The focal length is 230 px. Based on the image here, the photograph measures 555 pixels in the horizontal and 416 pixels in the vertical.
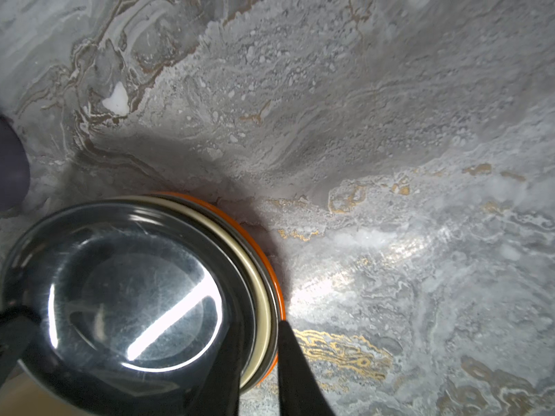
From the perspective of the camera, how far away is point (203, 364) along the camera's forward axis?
13.8cm

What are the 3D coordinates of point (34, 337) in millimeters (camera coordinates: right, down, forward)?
(-153, 77, 137)

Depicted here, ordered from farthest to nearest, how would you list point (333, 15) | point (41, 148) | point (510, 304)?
point (41, 148) > point (510, 304) > point (333, 15)

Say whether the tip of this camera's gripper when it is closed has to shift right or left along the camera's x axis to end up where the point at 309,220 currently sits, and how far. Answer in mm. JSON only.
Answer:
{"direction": "right", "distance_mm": 27}

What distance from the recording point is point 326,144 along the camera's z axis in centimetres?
13.3

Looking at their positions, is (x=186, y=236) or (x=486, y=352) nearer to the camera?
(x=186, y=236)

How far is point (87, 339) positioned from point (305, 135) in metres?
0.18

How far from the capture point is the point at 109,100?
0.485 ft

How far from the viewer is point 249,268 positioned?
0.13 m

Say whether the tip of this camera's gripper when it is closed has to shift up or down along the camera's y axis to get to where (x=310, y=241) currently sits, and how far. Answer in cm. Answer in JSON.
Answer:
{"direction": "up", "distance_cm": 2.9}

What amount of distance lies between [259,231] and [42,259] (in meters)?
0.12

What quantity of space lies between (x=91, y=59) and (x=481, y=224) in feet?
0.82

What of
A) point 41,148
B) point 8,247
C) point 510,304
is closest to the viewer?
point 510,304

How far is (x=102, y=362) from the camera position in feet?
0.46

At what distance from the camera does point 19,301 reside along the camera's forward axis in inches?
5.12

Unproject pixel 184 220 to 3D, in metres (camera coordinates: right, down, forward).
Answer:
(-0.048, 0.006, 0.117)

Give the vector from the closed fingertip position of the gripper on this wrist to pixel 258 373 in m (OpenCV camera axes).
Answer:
(-0.004, 0.052, 0.057)

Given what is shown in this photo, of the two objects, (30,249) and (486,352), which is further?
(486,352)

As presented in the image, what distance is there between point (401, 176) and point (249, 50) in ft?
0.34

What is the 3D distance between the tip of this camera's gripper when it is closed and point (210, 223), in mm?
56

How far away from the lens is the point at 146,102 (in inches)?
5.67

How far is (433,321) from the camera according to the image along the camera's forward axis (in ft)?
0.49

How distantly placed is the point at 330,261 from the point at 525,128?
0.363 ft

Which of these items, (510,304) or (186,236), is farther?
(510,304)

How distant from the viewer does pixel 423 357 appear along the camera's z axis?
0.16 m

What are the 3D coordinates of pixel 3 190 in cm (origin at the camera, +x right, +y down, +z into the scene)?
(-21.0, -1.3, 16.2)

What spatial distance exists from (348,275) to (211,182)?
103 millimetres
